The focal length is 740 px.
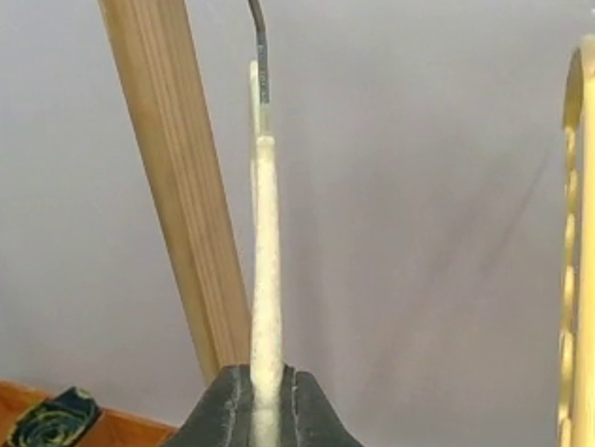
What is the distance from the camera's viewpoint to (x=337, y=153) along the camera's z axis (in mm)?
607

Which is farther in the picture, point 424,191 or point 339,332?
point 339,332

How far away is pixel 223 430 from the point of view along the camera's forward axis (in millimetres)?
104

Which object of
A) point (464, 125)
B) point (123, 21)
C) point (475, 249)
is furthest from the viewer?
point (475, 249)

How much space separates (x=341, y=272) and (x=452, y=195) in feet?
0.42

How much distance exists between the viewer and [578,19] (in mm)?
502

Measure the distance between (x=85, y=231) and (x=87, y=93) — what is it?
5.86 inches

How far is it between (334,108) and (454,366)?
0.868ft

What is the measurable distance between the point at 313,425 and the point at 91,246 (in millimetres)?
665

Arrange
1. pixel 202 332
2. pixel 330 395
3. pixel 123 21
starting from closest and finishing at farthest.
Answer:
pixel 123 21, pixel 202 332, pixel 330 395

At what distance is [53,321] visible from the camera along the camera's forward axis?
81.7 cm

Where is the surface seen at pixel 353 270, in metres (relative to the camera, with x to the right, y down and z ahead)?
(0.049, 0.043, 0.660)

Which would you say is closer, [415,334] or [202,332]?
[202,332]

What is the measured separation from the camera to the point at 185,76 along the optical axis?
15.40 inches

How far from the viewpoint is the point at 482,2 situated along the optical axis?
1.695 feet

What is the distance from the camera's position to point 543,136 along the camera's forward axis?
547mm

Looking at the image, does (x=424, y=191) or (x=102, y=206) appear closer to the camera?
(x=424, y=191)

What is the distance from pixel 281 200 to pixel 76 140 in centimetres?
19.9

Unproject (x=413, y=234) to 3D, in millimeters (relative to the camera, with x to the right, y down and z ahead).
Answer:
(96, 10, 621)

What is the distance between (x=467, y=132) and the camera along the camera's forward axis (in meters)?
0.56

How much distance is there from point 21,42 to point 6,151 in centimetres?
11.8

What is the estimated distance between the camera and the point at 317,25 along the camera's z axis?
1.839 feet

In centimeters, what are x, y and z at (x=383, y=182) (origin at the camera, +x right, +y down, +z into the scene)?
(6.9, -3.2, 60.7)
